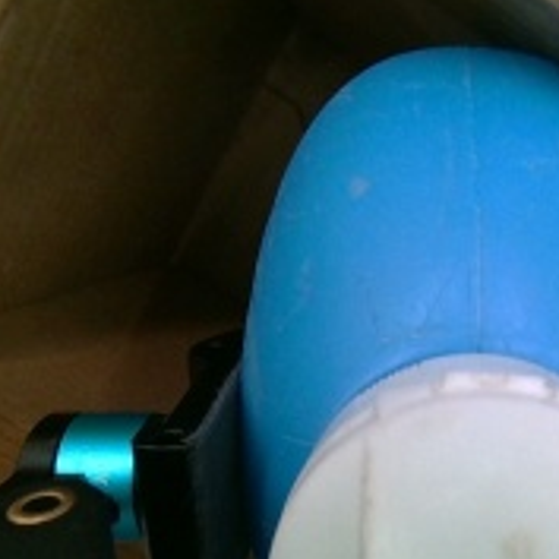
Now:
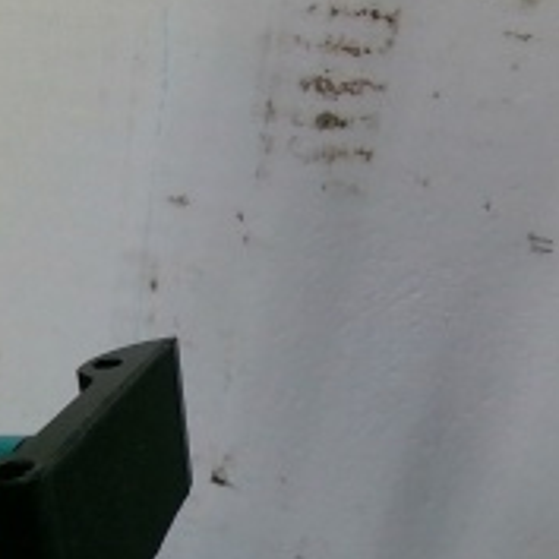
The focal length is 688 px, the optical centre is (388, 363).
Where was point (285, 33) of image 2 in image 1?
out of view
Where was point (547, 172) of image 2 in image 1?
out of view
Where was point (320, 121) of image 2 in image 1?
out of view
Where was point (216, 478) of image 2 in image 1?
out of view
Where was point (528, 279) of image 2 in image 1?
out of view
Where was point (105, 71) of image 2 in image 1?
out of view
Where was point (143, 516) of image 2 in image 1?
on the gripper
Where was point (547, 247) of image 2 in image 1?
out of view
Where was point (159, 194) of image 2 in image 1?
out of view
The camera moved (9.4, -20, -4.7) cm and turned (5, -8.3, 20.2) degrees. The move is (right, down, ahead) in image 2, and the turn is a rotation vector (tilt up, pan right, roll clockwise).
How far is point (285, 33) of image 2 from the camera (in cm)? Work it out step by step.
Match in image 1: out of view, so can't triangulate
Depth ~ 22.5 cm
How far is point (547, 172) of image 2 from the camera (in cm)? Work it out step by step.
Match in image 1: out of view, so can't triangulate
Depth ~ 22.1 cm
